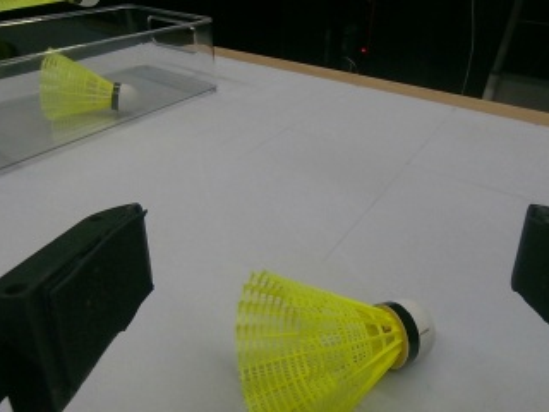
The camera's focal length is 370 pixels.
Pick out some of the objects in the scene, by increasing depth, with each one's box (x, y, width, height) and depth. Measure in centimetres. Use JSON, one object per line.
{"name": "yellow shuttlecock", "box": [235, 271, 201, 141], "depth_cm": 15.9}
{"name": "yellow shuttlecock", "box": [39, 52, 98, 68], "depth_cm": 29.8}

